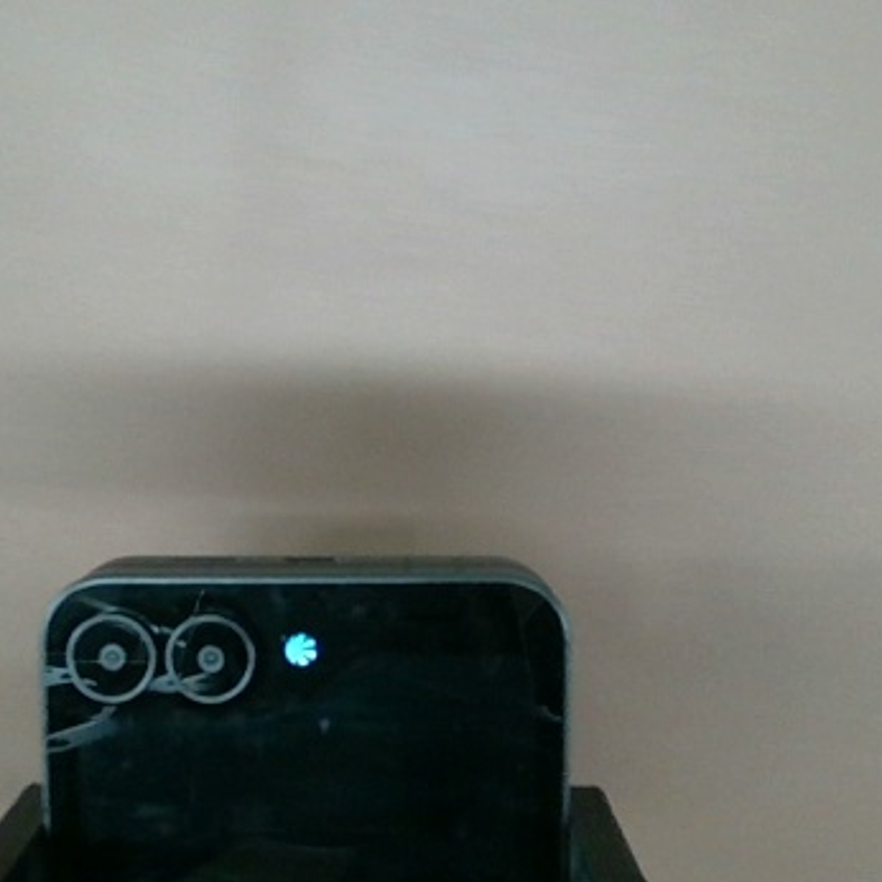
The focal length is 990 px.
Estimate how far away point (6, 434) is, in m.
0.233
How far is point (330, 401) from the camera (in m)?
0.230
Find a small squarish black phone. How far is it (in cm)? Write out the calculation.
Pixel: (307, 755)
Edge pixels: (47, 804), (564, 804)
Apparent span = 564 - 47 = 517 px
Actual span ~ 6.8 cm
Depth = focal length * actual span / apparent span = 990 * 6.8 / 517 = 13.0 cm
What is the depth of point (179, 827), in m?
0.129
